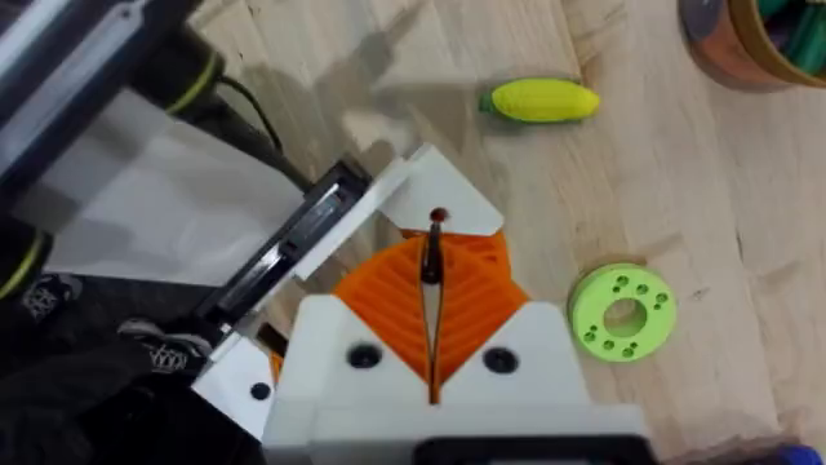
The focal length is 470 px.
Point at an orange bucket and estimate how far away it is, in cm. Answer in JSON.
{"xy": [762, 40], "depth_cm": 26.6}
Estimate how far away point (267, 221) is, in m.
0.195
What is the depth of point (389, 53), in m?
0.362
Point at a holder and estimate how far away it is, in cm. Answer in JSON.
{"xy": [733, 47], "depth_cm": 29.3}
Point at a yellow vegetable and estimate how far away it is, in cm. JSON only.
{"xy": [542, 98], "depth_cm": 34.3}
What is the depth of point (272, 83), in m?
0.366
